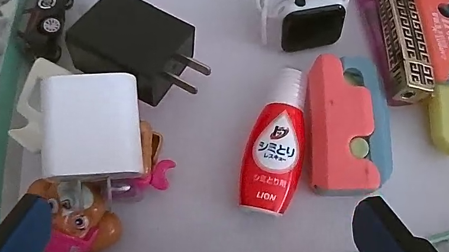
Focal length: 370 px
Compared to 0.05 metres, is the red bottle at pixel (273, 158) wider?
no
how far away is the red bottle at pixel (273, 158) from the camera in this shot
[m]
Around 0.162 metres.
